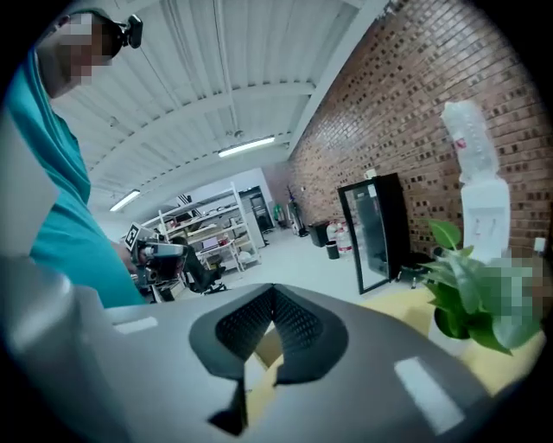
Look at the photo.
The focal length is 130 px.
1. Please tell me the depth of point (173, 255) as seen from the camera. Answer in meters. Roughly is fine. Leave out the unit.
0.23
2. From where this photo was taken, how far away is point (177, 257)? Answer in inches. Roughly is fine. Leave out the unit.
9
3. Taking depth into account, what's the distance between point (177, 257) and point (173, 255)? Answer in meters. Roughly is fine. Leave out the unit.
0.01
